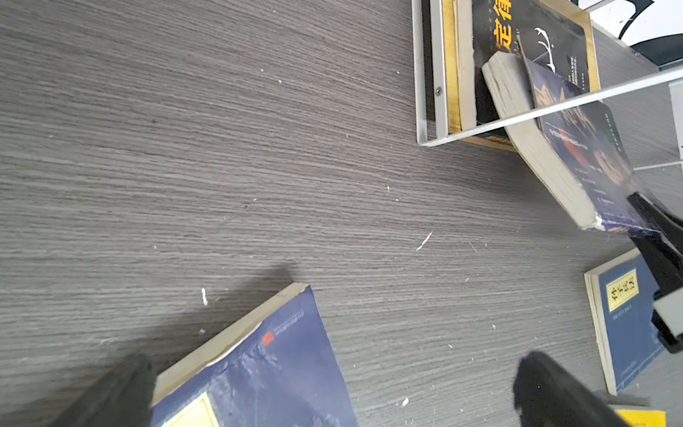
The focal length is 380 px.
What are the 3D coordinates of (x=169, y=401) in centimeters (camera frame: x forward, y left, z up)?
(19.7, 8.5, -8.4)

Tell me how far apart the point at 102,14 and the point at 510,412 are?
1.458 feet

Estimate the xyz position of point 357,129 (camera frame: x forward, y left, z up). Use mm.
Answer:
(305, -13, 66)

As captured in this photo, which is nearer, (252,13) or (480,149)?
(252,13)

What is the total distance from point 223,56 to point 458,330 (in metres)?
0.289

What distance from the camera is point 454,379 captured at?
0.346m

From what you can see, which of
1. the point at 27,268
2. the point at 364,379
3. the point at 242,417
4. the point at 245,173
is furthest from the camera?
the point at 364,379

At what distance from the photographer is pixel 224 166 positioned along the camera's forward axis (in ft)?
0.798

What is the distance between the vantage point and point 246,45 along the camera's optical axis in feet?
0.838

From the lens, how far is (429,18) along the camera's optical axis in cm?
35.4

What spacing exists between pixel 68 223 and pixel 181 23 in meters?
0.131

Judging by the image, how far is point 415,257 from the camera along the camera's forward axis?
331mm

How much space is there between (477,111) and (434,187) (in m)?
0.075

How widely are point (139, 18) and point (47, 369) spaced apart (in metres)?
0.184

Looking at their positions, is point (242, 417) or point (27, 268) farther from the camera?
point (242, 417)

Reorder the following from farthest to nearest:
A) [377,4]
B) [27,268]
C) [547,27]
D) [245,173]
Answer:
[547,27] > [377,4] > [245,173] > [27,268]

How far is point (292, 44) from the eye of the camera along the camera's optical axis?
0.275m

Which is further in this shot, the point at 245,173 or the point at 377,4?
the point at 377,4

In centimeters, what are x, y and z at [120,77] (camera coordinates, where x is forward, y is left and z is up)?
(21.2, 13.0, 7.5)

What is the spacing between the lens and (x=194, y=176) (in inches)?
9.18

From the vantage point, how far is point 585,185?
10.81 inches

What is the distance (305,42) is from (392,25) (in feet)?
0.325

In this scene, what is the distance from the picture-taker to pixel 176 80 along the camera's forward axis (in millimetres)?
229
